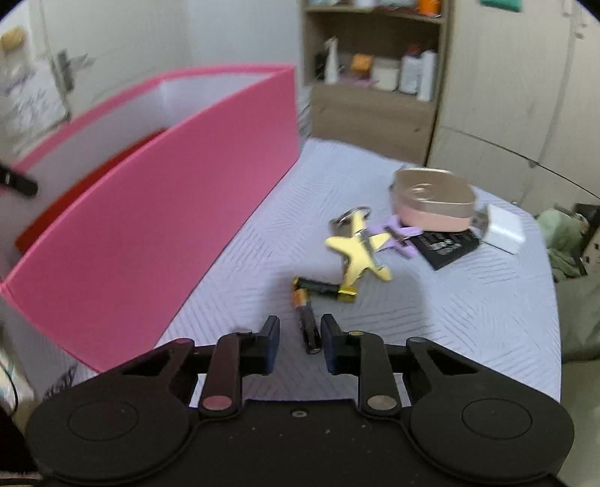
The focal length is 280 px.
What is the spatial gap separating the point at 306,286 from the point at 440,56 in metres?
0.91

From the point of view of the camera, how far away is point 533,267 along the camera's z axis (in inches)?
7.33

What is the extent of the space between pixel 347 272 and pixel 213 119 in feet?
0.43

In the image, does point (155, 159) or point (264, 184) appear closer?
point (155, 159)

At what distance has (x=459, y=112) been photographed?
2.225 feet

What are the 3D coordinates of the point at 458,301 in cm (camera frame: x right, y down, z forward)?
(11.3, 3.1, 17.1)

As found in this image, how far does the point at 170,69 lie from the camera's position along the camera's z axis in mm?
1166

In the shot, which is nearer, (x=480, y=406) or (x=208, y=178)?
(x=480, y=406)

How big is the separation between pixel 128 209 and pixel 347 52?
1214 millimetres

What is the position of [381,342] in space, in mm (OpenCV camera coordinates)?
(28, 28, 86)

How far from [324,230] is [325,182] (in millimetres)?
70

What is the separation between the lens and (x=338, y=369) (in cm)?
9.0

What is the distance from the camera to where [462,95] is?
63.2cm

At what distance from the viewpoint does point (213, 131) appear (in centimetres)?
15.5

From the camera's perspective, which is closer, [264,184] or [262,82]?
[262,82]

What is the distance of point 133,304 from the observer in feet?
0.44

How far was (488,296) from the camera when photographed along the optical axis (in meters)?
0.17

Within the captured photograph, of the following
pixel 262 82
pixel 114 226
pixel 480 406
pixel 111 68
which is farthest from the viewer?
pixel 111 68

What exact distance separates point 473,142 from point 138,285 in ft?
3.18

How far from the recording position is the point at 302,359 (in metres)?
0.15

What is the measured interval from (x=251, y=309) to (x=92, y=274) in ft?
0.33

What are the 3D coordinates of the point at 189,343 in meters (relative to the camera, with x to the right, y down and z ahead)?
(-0.036, 0.029, 0.085)

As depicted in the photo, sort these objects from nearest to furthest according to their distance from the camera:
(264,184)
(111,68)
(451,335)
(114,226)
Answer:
(114,226)
(451,335)
(264,184)
(111,68)
